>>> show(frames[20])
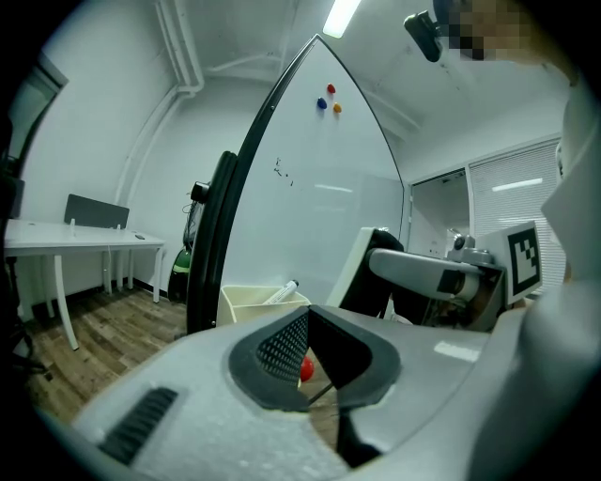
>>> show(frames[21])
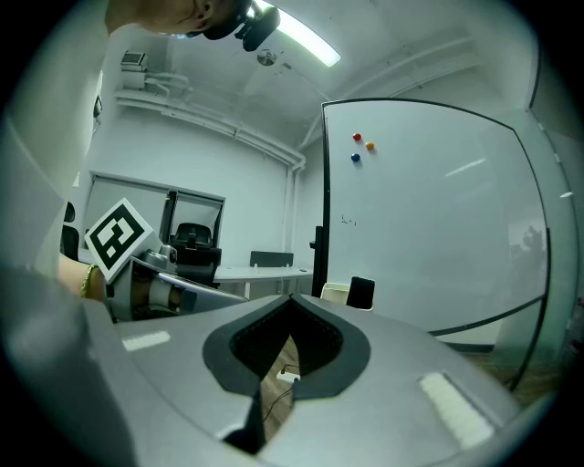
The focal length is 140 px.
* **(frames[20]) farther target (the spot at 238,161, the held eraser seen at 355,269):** The spot at 238,161.
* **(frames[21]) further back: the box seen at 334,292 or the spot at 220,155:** The spot at 220,155.
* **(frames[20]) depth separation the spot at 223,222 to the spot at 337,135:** 14.5 cm.
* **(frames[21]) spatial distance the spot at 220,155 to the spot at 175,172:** 74.4 cm.
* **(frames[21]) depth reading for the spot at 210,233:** 115.1 cm.
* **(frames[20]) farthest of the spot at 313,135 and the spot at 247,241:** The spot at 313,135.
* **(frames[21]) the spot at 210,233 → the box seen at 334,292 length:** 119.5 cm.
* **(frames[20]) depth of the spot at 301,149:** 23.6 cm.
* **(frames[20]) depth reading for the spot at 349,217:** 38.4 cm.
